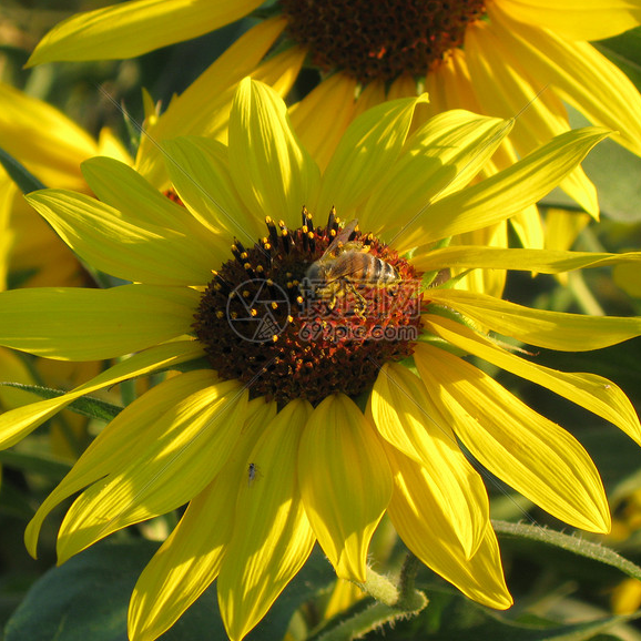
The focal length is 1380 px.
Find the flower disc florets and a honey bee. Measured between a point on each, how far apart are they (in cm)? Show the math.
Flower disc florets: pixel (308, 312), depth ≈ 20.1 cm
Honey bee: pixel (347, 272), depth ≈ 19.9 cm
Difference across the image ≈ 0.8 cm
Depth difference = 20.1 - 19.9 = 0.2 cm
Distance = √(difference across the image² + depth difference²) = √(0.8² + 0.2²) = 0.8 cm
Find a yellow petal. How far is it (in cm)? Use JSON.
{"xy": [536, 260], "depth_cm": 18.5}
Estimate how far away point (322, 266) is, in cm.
20.3
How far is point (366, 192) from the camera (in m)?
0.21
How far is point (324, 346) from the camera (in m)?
0.20
